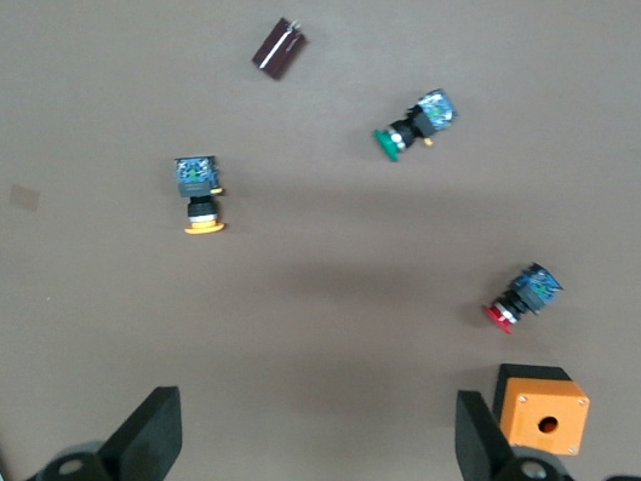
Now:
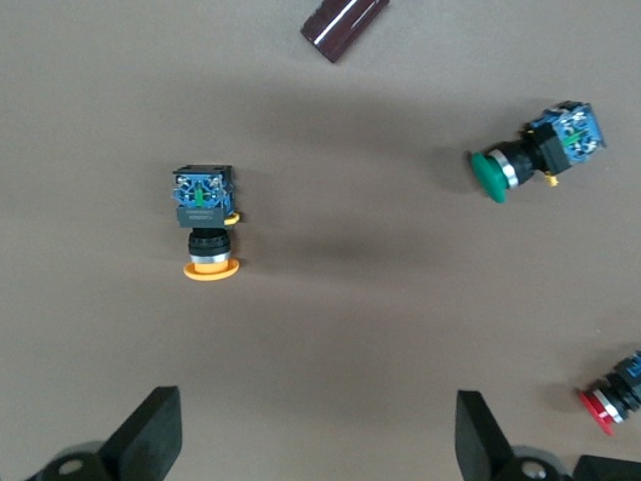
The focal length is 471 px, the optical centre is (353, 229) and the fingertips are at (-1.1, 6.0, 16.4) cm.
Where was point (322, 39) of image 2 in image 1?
[265, 64]
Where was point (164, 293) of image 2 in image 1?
[171, 252]
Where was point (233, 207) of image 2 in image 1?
[217, 183]
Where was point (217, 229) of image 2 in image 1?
[206, 196]
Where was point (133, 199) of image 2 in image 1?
[148, 185]
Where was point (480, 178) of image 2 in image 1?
[382, 147]
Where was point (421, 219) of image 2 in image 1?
[348, 181]
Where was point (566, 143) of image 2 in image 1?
[430, 115]
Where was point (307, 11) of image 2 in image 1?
[255, 49]
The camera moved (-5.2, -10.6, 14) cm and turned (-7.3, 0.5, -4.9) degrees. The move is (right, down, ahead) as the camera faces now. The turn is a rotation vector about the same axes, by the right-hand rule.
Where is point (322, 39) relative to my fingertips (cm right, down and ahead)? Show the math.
Match in image 1: (265, 64)
Lens distortion: small
Without the rotation = (265, 64) rotated by (7.3, -0.5, 4.9) degrees = (274, -15)
Parallax in y = -15 − 39 = -54 px
Pixels from centre = -15 − 229 = -244 px
Depth = (focal length × move down − pixels from centre × move ahead) / parallax = (471 × (-10.6) − (-244) × 14) / (-54) = (-4992.6 − (-3416)) / (-54) = -1576.6 / (-54) = 29.2 cm
Right of the camera = (x − centre x) × depth / focal length = (322 − 353) × 29.2 / 471 = -1.9 cm
Down from the camera = (y − centre y) × depth / focal length = (39 − 229) × 29.2 / 471 = -11.8 cm
Offset = (right, down, depth) − fingertips = (-1.9, -11.8, 29.2) − (-1.1, 6.0, 16.4) = (-0.8, -17.8, 12.8) cm
Between the fingers? no
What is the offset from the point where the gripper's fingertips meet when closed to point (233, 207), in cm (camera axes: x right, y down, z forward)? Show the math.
Match in image 1: (217, 183)
Lens distortion: small
Without the rotation = (217, 183) rotated by (7.3, -0.5, 4.9) degrees = (217, 109)
Parallax in y = 109 − 207 = -98 px
Pixels from centre = 109 − 229 = -120 px
Depth = (focal length × move down − pixels from centre × move ahead) / parallax = (471 × (-10.6) − (-120) × 14) / (-98) = (-4992.6 − (-1680)) / (-98) = -3312.6 / (-98) = 33.8 cm
Right of the camera = (x − centre x) × depth / focal length = (233 − 353) × 33.8 / 471 = -8.6 cm
Down from the camera = (y − centre y) × depth / focal length = (207 − 229) × 33.8 / 471 = -1.6 cm
Offset = (right, down, depth) − fingertips = (-8.6, -1.6, 33.8) − (-1.1, 6.0, 16.4) = (-7.5, -7.6, 17.4) cm
Between the fingers? no
